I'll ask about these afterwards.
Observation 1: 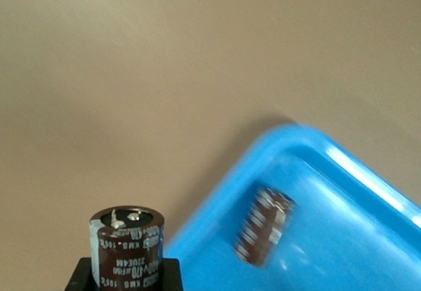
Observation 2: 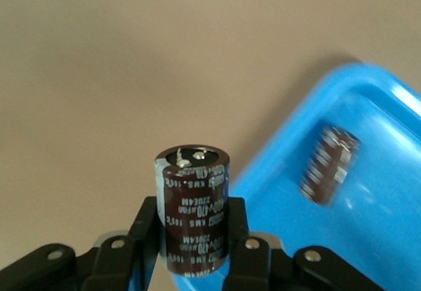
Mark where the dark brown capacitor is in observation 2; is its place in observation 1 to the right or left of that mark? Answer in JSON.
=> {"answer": "left"}
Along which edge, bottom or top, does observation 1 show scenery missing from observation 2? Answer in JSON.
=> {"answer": "top"}
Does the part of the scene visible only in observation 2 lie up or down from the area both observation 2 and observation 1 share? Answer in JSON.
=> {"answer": "down"}
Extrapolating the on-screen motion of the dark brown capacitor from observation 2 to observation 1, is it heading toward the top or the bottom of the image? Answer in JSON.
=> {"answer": "the bottom"}
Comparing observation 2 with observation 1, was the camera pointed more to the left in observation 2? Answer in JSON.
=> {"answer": "yes"}
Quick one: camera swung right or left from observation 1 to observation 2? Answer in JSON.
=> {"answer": "left"}
